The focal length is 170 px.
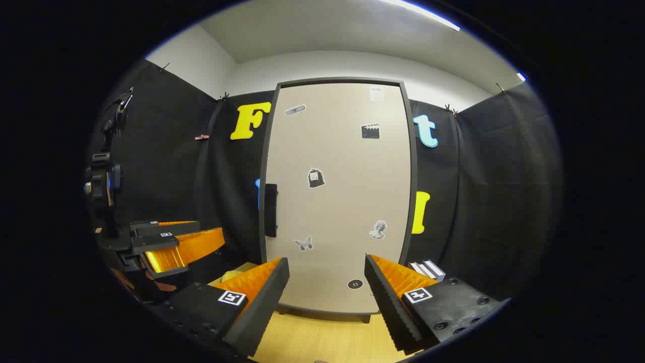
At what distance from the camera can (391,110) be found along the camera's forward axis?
30.6 centimetres

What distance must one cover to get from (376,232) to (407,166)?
171mm

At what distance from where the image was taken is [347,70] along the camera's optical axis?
896 mm

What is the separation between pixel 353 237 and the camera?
0.32m

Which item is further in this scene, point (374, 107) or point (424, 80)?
point (424, 80)

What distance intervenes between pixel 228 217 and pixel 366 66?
152.4 cm

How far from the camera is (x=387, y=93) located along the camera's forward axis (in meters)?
0.31

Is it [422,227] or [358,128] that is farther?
[422,227]

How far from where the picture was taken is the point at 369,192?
0.32 metres

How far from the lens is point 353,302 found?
0.32m

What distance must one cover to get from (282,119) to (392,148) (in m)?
0.26

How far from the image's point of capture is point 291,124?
0.34 meters

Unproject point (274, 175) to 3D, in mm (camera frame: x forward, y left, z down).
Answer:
(345, 108, -26)

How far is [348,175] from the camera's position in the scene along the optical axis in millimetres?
322

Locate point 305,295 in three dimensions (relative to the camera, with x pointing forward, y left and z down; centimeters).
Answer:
(33.3, 4.7, 33.1)

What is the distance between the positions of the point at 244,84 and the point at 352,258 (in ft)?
4.98

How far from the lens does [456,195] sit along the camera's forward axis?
635 millimetres

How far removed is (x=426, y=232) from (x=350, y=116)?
0.72m

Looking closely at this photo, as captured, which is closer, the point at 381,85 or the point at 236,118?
the point at 381,85

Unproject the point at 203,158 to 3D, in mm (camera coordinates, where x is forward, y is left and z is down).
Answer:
(799, 754, -192)

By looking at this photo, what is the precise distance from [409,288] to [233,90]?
1595 mm
